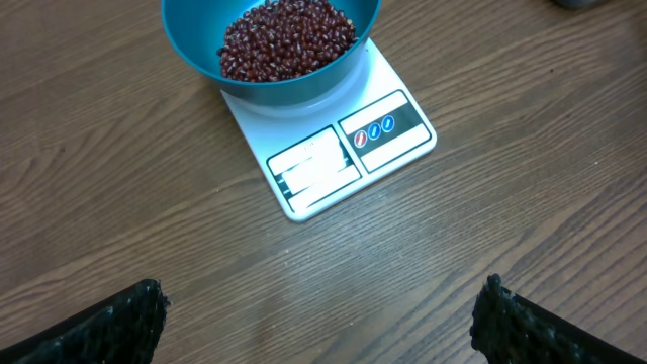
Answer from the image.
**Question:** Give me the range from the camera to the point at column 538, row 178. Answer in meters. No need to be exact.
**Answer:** 0.29

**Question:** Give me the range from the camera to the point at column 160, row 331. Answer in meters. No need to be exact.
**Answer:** 0.10

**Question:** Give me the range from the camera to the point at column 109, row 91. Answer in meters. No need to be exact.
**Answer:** 0.35

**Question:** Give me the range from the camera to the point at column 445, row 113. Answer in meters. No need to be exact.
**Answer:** 0.32

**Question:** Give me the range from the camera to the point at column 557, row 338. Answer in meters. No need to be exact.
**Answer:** 0.06

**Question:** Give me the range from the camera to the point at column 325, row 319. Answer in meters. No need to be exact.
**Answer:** 0.27

